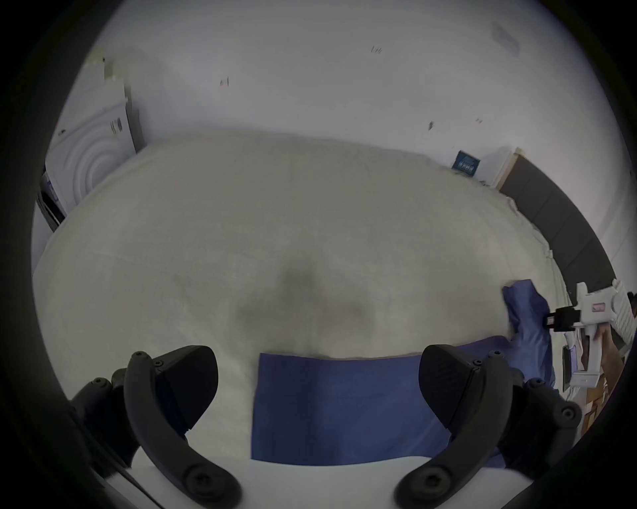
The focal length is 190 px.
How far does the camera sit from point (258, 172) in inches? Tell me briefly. It's roughly 16.2 inches from the lens.
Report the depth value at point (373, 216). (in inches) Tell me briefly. Somewhere near 13.8 inches.
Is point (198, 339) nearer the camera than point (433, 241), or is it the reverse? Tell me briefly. Point (198, 339), I think.
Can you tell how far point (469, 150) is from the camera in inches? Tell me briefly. Point (469, 150) sits about 27.3 inches away.
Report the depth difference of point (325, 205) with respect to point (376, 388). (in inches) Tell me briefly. Roughly 7.2 inches.
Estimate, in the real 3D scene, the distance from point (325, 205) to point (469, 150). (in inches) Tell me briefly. I get 39.0 inches.
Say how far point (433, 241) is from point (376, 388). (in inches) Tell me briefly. Close to 11.5 inches.
